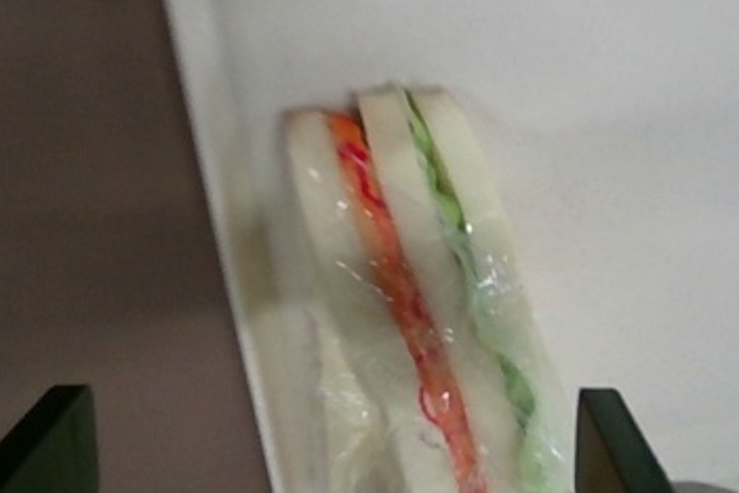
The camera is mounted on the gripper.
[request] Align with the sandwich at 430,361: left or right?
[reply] Right.
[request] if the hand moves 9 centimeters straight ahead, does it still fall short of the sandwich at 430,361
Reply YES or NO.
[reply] NO.
